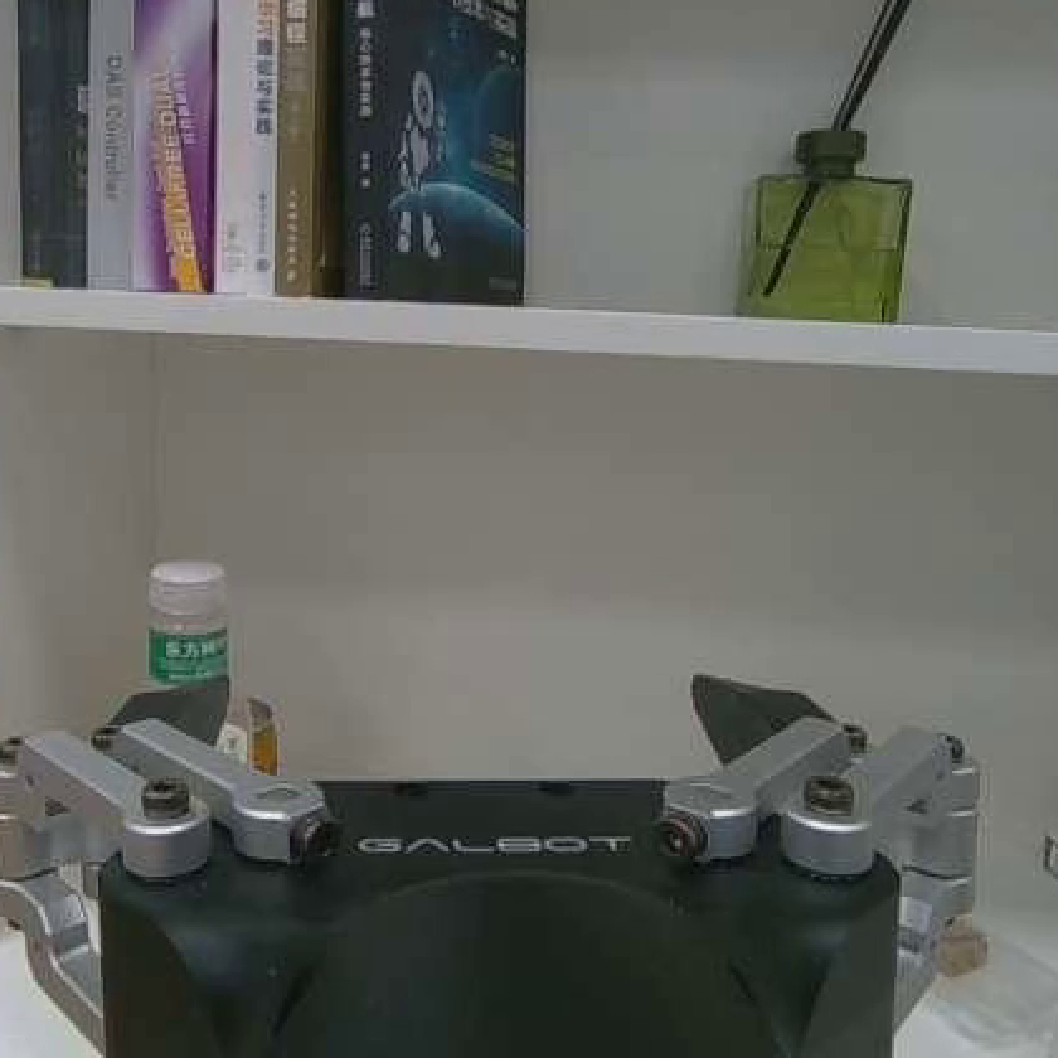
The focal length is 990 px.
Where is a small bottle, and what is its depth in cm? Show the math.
Location: (842, 265)
Opposite edges: (750, 218), (906, 234)
Apparent size = √((906 − 750)² + (234 − 218)²) = 157 px
True size ≈ 9.0 cm
Distance = focal length × true size ÷ apparent size = 990 × 9.0 ÷ 157 = 56.8 cm
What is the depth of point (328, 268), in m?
0.48
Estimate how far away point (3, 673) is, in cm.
49.8
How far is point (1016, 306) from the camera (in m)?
0.61
